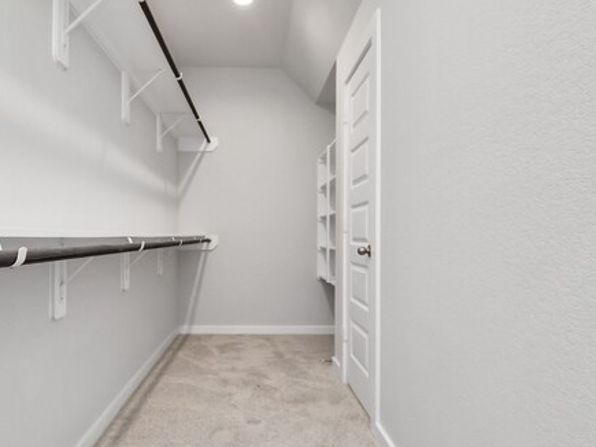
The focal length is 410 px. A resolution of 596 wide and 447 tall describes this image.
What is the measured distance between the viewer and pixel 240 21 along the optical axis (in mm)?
2981

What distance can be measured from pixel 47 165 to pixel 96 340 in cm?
81

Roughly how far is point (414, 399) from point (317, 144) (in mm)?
2726

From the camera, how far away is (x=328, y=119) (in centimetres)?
382

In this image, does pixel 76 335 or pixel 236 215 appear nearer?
pixel 76 335

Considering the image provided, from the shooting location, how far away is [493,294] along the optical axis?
3.18ft

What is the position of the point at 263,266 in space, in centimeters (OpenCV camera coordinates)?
(-33, 40, 375)

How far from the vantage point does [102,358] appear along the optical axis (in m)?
1.75

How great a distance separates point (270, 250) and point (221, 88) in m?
1.56

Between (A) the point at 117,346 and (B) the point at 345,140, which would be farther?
(B) the point at 345,140

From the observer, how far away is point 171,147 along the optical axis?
3364mm

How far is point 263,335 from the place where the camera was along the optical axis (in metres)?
3.68

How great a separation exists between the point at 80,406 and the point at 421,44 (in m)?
1.81

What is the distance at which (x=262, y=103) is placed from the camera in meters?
3.76

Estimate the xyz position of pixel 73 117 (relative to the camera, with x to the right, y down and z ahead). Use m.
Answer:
(-0.83, -0.39, 1.44)

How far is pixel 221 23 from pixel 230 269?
6.64 feet

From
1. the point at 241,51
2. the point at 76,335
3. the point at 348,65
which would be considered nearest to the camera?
the point at 76,335

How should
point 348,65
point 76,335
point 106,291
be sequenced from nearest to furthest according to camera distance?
1. point 76,335
2. point 106,291
3. point 348,65

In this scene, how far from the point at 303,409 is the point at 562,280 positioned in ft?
5.48

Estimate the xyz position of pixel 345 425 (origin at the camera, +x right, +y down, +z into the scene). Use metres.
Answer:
(0.22, 0.96, 1.95)

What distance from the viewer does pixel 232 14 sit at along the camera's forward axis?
2.88 m

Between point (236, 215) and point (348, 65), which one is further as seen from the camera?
point (236, 215)

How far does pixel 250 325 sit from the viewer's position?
3719mm
